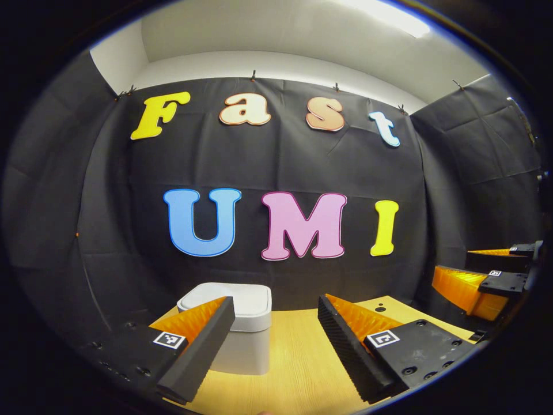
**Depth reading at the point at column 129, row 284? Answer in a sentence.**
Judging by eye, the point at column 129, row 284 is 59.5 centimeters from the camera.

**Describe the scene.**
A gripper with black and orange fingers reaches over a light wooden table where a white bin stands. Behind it hangs a black cloth with colorful letters spelling "Fast UMI". Part of another black and orange gripper is visible on the right.

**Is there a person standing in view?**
No, there is no person standing in view.

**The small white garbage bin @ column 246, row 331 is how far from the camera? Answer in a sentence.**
The small white garbage bin @ column 246, row 331 has a depth from the camera of 27.0 centimeters.

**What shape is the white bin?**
It is a boxy, upright shape with rounded corners.

